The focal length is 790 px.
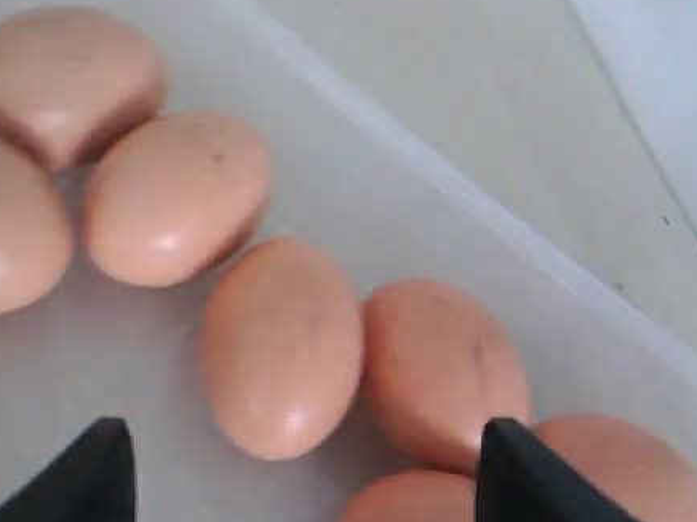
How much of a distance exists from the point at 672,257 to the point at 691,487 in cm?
12.8

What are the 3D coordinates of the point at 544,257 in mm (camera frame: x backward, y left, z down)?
(-292, -72, -1)

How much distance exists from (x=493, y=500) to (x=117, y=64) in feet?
0.477

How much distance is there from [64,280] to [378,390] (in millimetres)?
93

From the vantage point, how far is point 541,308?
28.1cm

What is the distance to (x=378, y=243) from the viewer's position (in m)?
0.268

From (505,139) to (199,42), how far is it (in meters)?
0.123

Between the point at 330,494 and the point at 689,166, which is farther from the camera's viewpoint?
the point at 689,166

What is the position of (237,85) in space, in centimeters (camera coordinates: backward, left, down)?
(-27.4, 3.9, -6.1)

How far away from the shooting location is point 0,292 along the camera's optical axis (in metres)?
0.175

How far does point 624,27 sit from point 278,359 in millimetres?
241

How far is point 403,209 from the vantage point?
10.94 inches

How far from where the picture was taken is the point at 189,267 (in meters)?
0.197

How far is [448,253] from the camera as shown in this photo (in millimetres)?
277

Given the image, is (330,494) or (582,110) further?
(582,110)

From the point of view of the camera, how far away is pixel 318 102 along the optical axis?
28.5 cm

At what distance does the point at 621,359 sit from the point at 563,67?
0.132m

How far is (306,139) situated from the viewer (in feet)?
0.903

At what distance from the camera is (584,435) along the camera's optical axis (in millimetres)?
210

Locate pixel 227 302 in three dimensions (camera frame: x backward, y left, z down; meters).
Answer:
(-0.194, 0.030, 0.010)

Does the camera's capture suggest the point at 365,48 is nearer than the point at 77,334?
No
